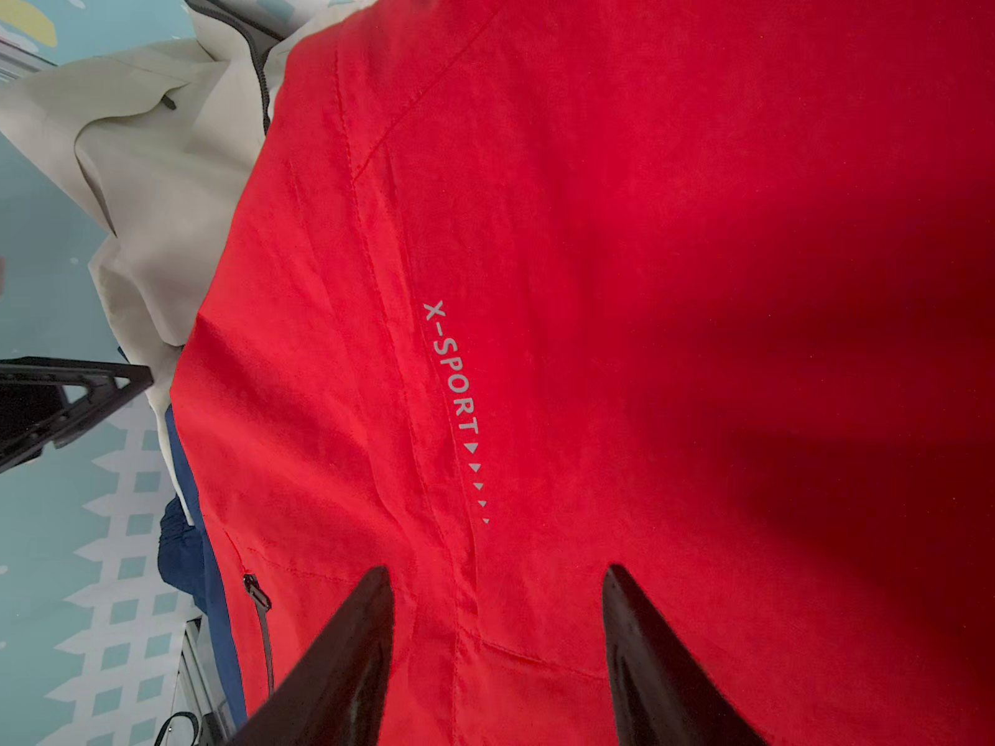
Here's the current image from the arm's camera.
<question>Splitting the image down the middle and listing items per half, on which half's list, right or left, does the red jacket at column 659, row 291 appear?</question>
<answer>Right</answer>
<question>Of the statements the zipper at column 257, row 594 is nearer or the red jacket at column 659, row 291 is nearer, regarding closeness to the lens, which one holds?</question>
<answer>The red jacket is nearer</answer>
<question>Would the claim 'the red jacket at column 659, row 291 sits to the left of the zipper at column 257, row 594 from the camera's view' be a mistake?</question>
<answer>Yes</answer>
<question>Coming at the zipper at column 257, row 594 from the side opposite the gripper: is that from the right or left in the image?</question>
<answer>Left</answer>
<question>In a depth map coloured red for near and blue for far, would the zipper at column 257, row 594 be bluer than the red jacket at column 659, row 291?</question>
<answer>Yes</answer>
